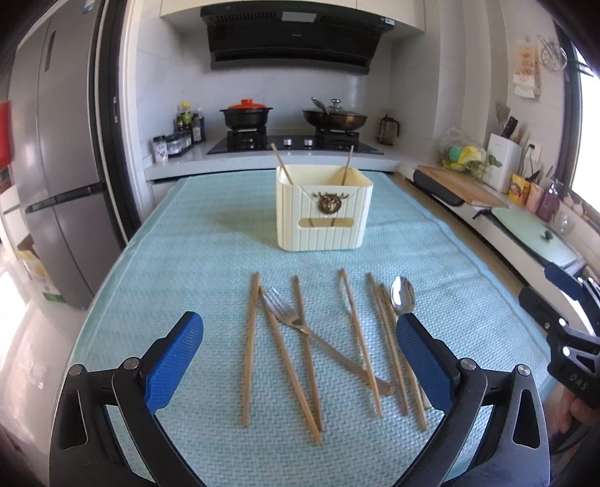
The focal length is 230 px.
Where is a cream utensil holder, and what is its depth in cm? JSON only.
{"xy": [317, 202], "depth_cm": 35.9}
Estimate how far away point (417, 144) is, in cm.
99.5
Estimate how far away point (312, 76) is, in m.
1.06
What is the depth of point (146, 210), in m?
0.76
